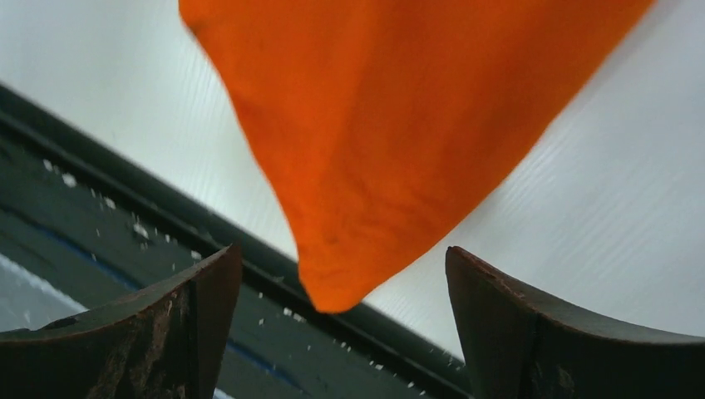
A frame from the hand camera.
Question: whether pixel (x=244, y=158) is farther from the viewer than pixel (x=358, y=111)
Answer: yes

Question: Using depth, how far is pixel (x=346, y=172) from pixel (x=441, y=53)? Reply in plain English.
Answer: ~7.7 cm

Question: Estimate the true distance between pixel (x=244, y=158) and pixel (x=344, y=380). Reply in plain English.
Answer: About 17.6 cm, straight-line.

Question: i need the depth for pixel (x=95, y=333)
Reply in plain English.
Answer: Maybe 6.3 cm.

Question: What's the distance to pixel (x=344, y=380) from the camera position? Reply in plain English.
Answer: The camera is 26.4 cm from pixel (x=344, y=380).

Question: Estimate the camera's range to pixel (x=639, y=30). Reply in plain English.
Answer: 14.6 cm from the camera.

